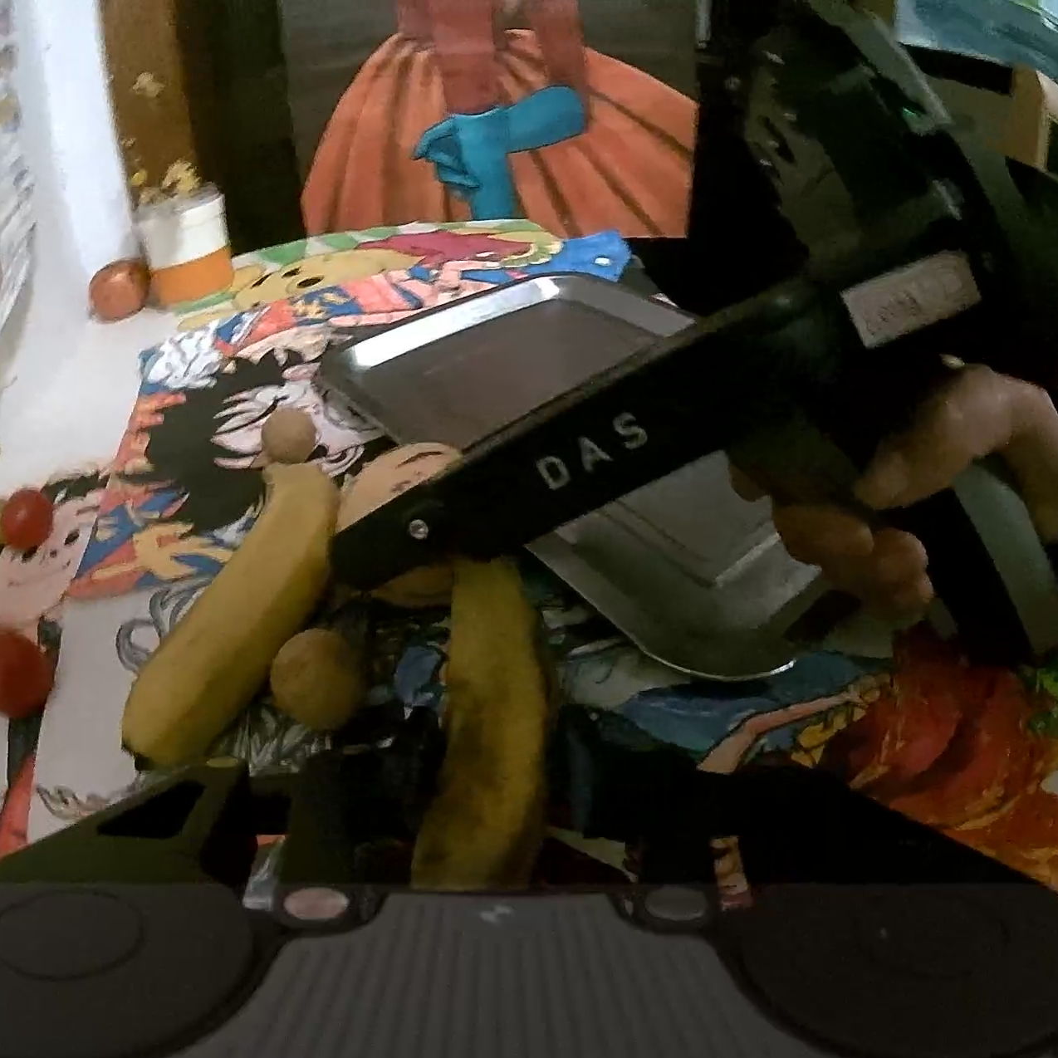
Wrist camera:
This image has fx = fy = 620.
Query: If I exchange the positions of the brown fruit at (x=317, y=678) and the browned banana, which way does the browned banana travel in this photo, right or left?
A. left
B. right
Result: A
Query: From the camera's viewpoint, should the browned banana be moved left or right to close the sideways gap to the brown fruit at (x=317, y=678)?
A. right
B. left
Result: B
